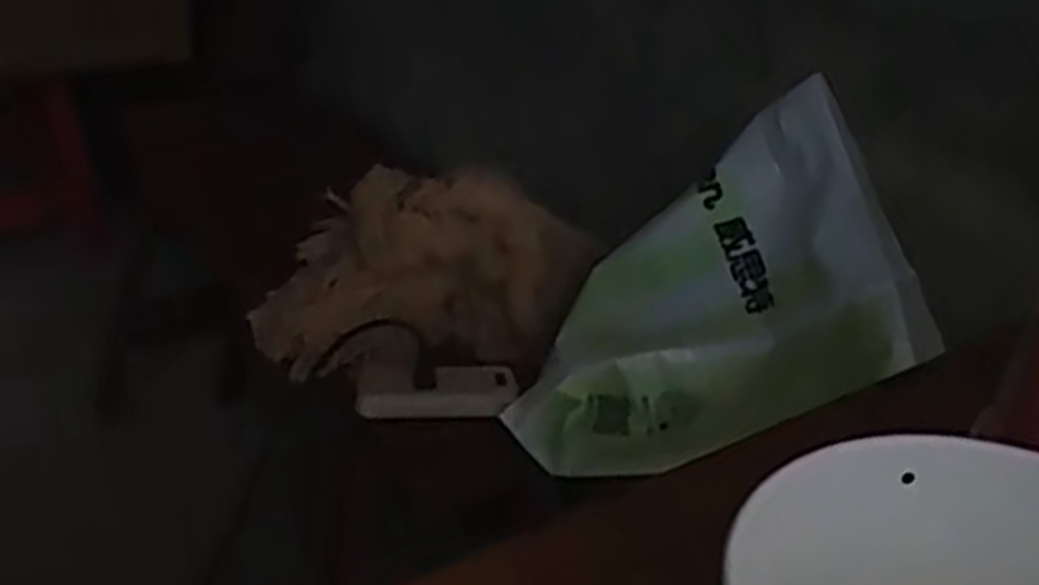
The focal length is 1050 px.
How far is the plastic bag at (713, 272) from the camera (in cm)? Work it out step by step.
Opposite edges: (499, 418), (896, 238)
Actual size ≈ 36.7 cm
Size in pixels = √((896 − 499)² + (418 − 238)²) = 436 px
Depth = focal length × actual size / size in pixels = 1050 × 36.7 / 436 = 88.4 cm
